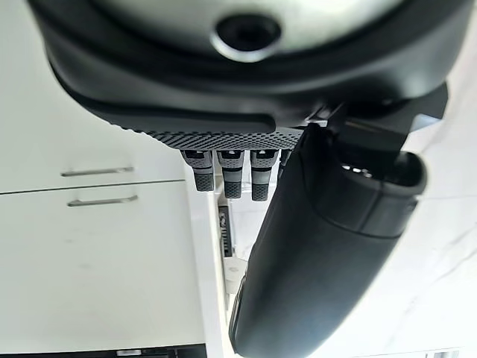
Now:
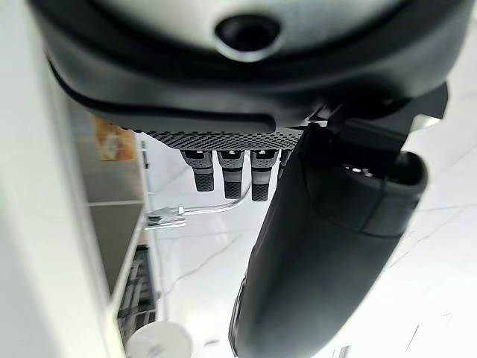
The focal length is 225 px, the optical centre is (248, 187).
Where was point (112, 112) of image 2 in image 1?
on the gripper
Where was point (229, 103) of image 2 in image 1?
on the gripper
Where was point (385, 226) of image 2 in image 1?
on the gripper
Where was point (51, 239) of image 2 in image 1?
hidden
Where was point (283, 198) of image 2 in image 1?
on the gripper
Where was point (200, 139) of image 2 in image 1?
on the gripper
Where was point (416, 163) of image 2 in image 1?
on the gripper
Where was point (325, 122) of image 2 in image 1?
on the gripper
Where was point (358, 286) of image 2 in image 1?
on the gripper
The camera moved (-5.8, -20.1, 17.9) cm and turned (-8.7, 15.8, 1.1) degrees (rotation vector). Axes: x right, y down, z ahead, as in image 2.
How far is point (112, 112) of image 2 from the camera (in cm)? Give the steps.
Same point in image 1: it moves with the camera, so can't triangulate
Depth: about 6.2 cm
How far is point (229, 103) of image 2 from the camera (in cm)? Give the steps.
Same point in image 1: it moves with the camera, so can't triangulate
Depth: about 5.7 cm
